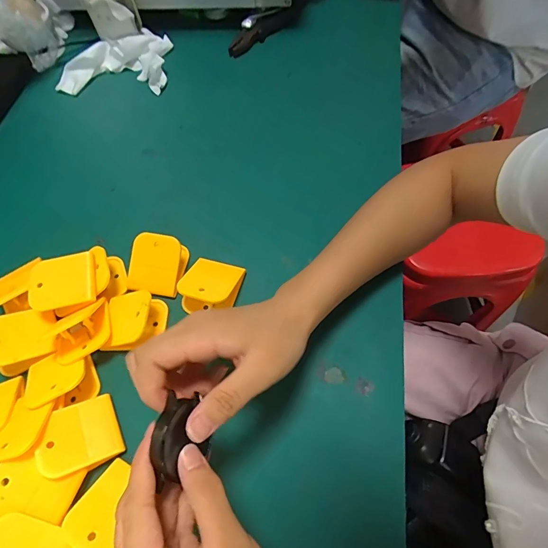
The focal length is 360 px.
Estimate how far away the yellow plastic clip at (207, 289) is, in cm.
32.6
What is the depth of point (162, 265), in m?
0.325
